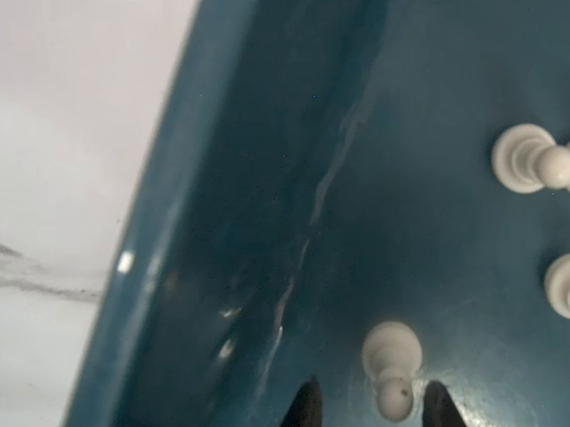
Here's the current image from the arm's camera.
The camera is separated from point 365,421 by 4.7 inches.
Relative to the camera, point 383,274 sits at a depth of 4.3 inches.
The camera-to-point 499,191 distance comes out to 3.9 inches.
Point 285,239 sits 4.2 inches from the camera.
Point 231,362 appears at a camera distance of 4.4 inches.
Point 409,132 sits 4.0 inches from the camera.
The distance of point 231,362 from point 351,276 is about 1.3 inches.
